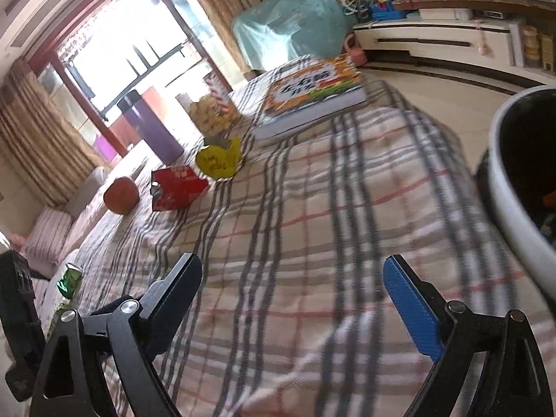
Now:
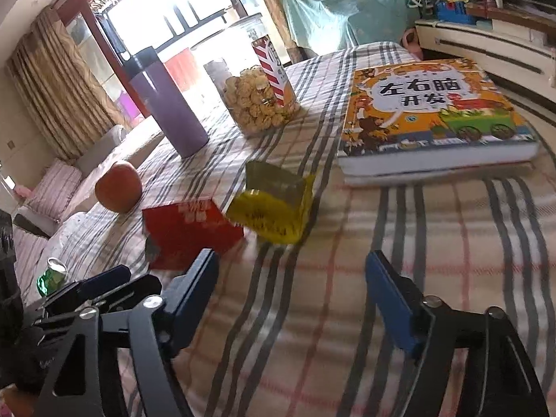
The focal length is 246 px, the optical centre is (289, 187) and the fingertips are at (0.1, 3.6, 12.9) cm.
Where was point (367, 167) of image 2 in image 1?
[268, 132]
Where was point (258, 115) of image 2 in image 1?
[213, 124]
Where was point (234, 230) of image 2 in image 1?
[202, 181]
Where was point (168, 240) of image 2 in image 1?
[166, 186]
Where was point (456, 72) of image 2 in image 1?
[331, 66]
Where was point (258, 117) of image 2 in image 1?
[214, 125]
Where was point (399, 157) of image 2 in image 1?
[282, 121]
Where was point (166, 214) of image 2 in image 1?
[165, 172]
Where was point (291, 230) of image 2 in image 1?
[227, 164]
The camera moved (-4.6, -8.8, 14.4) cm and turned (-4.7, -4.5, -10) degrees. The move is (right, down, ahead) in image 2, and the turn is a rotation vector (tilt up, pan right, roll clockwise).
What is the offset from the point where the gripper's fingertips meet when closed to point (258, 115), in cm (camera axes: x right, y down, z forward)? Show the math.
Same point in image 1: (213, 124)
Lens distortion: too large to triangulate
Depth by eye ≈ 30.8 cm
Right of the camera ≈ -4.1 cm
Down from the camera ≈ -9.3 cm
From the fingertips = (right, down, depth) − fingertips = (-4.1, -9.3, 30.8) − (0.1, 3.6, 12.9) = (-4.2, -12.9, 17.9) cm
Between the fingers? no
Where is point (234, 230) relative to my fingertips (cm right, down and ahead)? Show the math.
Same point in image 1: (202, 181)
Lens distortion: small
With the camera's turn undone = (202, 181) rotated by (4.7, 4.5, 10) degrees = (227, 148)
Disparity in y = 148 − 230 = -82 px
Pixels from centre = 148 − 187 = -39 px
Depth = (focal length × move down − pixels from centre × move ahead) / disparity = (246 × (-8.8) − (-39) × 14.4) / (-82) = (-2164.8 − (-561.6)) / (-82) = -1603.2 / (-82) = 19.6 cm
Right of the camera ≈ -4.5 cm
Down from the camera ≈ 3.5 cm
From the fingertips = (right, down, depth) − fingertips = (-4.5, 3.5, 19.6) − (0.1, 3.6, 12.9) = (-4.6, -0.1, 6.7) cm
Between the fingers? no
